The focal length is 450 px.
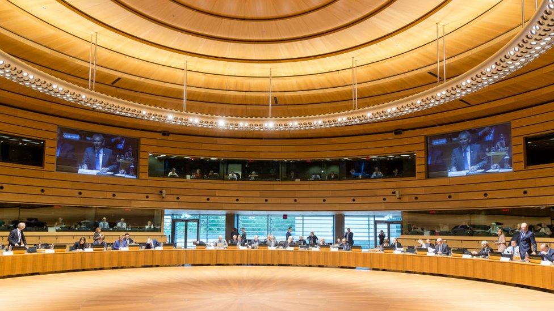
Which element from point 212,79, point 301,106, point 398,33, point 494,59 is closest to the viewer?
point 494,59

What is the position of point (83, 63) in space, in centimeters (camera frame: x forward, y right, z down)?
(1209, -515, -245)

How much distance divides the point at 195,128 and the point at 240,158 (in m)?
2.22

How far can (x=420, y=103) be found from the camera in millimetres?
10664

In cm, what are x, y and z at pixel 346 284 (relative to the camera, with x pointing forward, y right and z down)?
(1092, 167, 310)

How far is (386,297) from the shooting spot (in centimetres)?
912

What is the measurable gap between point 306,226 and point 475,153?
770cm

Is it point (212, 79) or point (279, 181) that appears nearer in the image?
point (212, 79)

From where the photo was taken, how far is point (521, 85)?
40.0 ft

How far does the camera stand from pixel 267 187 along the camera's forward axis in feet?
59.3

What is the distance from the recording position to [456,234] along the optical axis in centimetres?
1516

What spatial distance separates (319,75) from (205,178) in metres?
6.89

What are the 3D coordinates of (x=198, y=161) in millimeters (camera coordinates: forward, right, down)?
(17969, -3112, 247)

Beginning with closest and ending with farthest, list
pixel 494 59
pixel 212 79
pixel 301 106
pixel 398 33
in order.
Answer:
pixel 494 59
pixel 398 33
pixel 212 79
pixel 301 106

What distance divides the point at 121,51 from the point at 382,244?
1055 cm

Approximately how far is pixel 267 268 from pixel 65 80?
8073 mm

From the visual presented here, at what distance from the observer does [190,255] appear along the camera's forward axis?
14.5 meters

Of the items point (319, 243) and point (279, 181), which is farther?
point (279, 181)

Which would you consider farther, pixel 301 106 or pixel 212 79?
pixel 301 106

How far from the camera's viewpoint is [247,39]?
34.5ft

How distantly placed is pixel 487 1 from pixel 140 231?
13549mm

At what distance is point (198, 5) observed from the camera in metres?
8.88

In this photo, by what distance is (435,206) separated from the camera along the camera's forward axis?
611 inches
